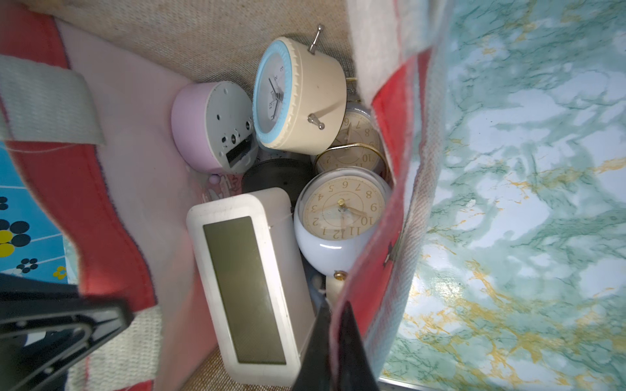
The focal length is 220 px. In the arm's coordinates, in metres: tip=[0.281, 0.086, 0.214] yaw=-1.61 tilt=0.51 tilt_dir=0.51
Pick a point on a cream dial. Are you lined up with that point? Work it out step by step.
Cream dial: pixel (344, 207)
Where the gripper would land: (347, 265)
Gap right in the image ≈ -0.005 m
Gap up in the image ≈ 0.038 m
Image right, in the arm's axes = (cos(yaw), sin(yaw)) = (cos(-1.61), sin(-1.61)) = (-0.039, -0.999)
Image up, in the arm's axes = (-sin(yaw), cos(yaw)) = (0.999, -0.039)
Move = gap right * image right + gap up * image up = -0.005 * (-0.039, -0.999) + 0.038 * (0.999, -0.039) = (0.038, 0.004) m
New position = tip + move = (0.281, 0.086) + (0.038, 0.004) = (0.319, 0.090) m
Length of the move = sqrt(0.038^2 + 0.004^2) = 0.038 m
Lined up (within 0.02 m)? 0.038 >= 0.02, so no
